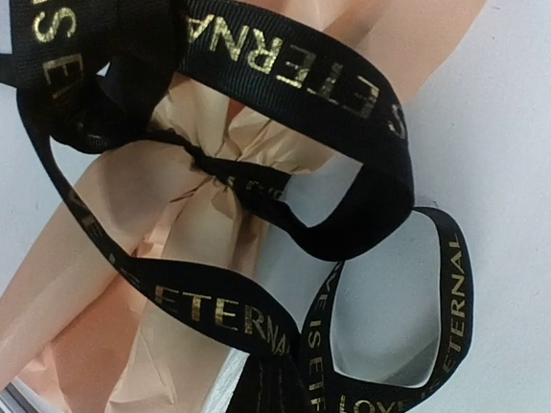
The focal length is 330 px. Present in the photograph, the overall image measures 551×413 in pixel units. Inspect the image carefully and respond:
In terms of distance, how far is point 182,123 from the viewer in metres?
0.102

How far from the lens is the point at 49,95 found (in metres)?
0.061

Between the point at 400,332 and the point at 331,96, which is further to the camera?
the point at 400,332

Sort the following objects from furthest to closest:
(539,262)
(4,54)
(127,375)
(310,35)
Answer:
(4,54) > (539,262) > (127,375) > (310,35)

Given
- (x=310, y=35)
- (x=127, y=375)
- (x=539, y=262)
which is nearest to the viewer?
(x=310, y=35)

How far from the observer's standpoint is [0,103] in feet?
0.590

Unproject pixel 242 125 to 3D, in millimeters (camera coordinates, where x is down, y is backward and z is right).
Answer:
(-26, -103, -10)

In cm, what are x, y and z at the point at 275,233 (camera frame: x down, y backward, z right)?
(1.2, -14.7, 0.0)

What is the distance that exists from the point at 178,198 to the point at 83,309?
5.9cm

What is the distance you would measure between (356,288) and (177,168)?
92 mm

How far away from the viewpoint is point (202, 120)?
10.1cm

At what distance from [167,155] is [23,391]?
0.215 metres

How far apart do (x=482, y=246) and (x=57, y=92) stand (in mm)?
171

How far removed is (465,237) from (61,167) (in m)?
0.219

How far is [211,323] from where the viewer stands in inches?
3.23

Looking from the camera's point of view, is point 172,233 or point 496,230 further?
point 496,230

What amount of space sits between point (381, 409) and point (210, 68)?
141mm

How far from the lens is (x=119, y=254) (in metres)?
0.083

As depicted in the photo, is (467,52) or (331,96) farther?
(467,52)

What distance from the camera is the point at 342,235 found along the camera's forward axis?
10.1 centimetres

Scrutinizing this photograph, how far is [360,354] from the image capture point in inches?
5.48

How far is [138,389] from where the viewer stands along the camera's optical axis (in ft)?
0.303

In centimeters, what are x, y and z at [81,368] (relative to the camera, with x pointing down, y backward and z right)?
(6.2, -10.0, -7.3)
